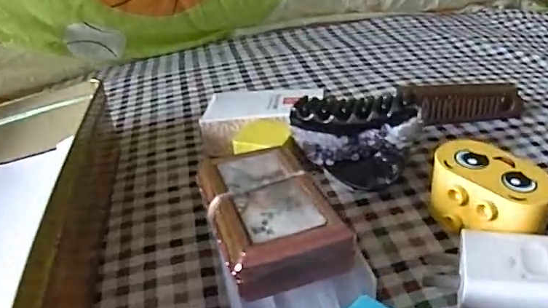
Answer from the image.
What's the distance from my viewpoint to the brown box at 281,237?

14.3 cm

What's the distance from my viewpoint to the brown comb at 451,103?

29.0 cm

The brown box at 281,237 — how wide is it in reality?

4.1 cm

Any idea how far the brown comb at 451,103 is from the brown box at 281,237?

19.5 cm

